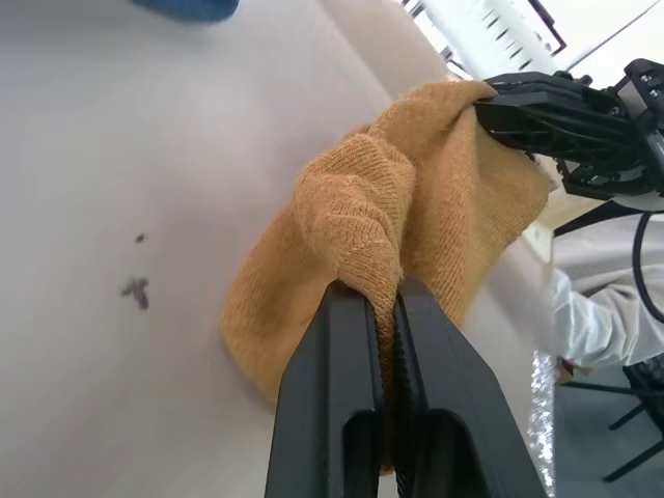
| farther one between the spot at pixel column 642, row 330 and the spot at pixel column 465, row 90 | the spot at pixel column 642, row 330 |
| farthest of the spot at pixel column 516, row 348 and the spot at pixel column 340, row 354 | the spot at pixel column 516, row 348 |
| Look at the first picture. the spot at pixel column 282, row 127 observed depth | 18.6 centimeters |
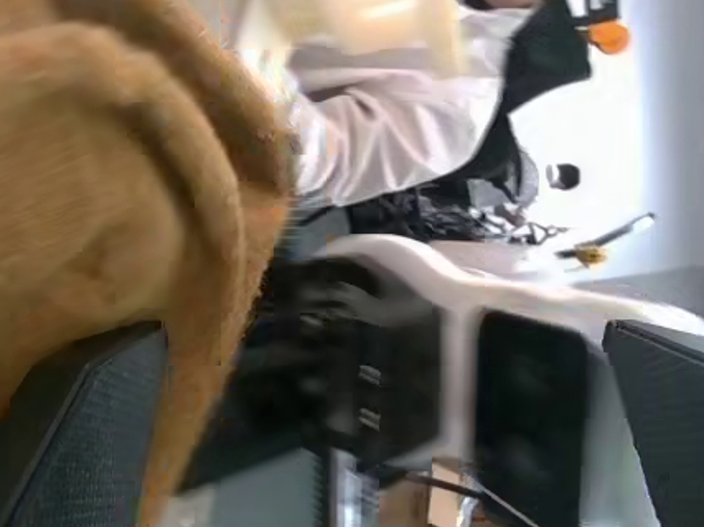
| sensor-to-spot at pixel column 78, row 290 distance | 8.5 centimeters |
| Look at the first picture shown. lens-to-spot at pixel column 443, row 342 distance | 6.8 centimeters |
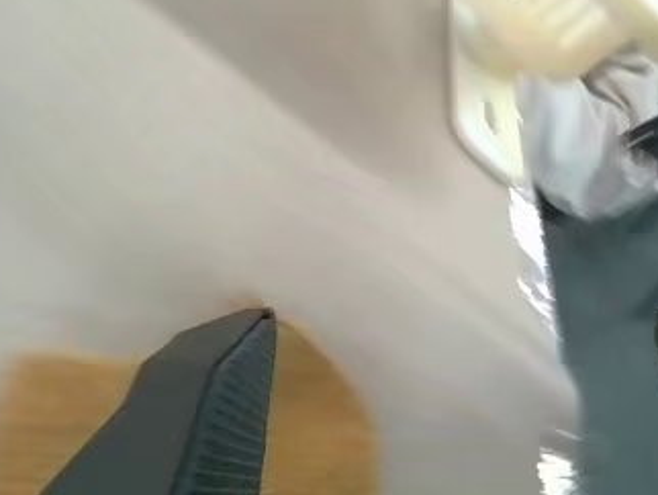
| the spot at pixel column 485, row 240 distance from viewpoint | 30.6 centimeters |
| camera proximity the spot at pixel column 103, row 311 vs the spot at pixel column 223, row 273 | the spot at pixel column 103, row 311 |
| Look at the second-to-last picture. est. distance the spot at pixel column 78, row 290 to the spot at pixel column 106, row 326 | 0.7 centimeters |
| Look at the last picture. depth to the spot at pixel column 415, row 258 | 26.6 centimeters |
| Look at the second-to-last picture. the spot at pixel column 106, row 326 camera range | 9.0 centimeters |
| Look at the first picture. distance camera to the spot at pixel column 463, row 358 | 6.6 centimeters |
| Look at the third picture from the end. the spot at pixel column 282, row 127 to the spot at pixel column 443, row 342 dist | 14.4 centimeters |
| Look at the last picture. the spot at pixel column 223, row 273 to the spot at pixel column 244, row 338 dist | 11.3 centimeters |
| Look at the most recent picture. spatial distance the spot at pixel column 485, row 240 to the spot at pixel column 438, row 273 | 4.4 centimeters |
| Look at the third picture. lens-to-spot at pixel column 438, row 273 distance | 27.1 centimeters |
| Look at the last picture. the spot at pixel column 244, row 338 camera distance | 8.9 centimeters |
